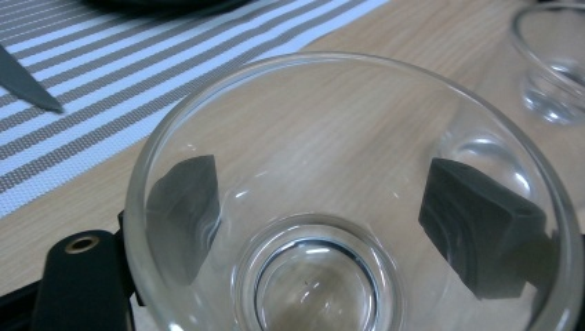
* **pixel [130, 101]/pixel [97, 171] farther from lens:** Pixel [130, 101]
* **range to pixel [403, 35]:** 0.262 m
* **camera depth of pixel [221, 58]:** 0.228 m
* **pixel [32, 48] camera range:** 0.224 m
